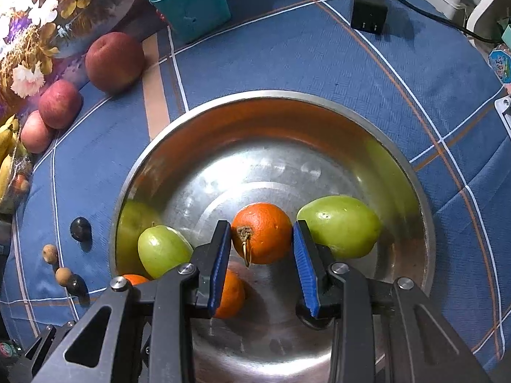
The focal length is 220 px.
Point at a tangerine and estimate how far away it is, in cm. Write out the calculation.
Pixel: (261, 227)
Endpoints: (259, 202), (264, 264)
Size in the image = sqrt((264 - 259)^2 + (264 - 202)^2) = 62 px
Physical size ≈ 3.5 cm
Depth = focal length * physical size / size in the image = 220 * 3.5 / 62 = 12.4 cm
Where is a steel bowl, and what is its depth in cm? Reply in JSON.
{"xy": [287, 150], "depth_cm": 17.1}
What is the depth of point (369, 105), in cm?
17.2
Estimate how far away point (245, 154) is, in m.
0.18
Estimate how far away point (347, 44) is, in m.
0.20
